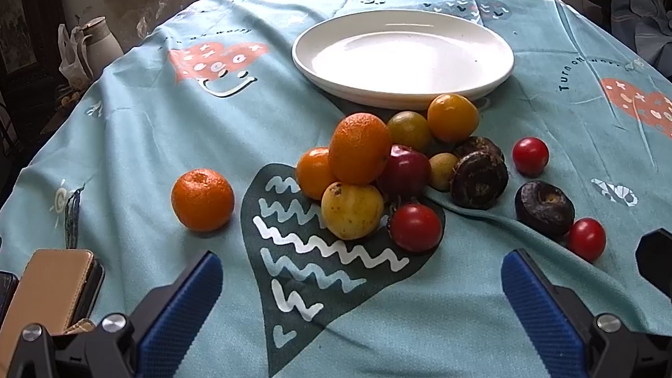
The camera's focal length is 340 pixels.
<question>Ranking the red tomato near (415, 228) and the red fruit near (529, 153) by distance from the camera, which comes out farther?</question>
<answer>The red fruit.</answer>
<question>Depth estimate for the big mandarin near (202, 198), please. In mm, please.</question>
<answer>209 mm.</answer>
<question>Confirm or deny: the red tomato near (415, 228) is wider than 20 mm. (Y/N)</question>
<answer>Y.</answer>
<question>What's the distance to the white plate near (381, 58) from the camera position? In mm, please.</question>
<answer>407 mm.</answer>
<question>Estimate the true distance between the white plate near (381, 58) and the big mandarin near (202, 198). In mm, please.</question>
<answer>279 mm.</answer>
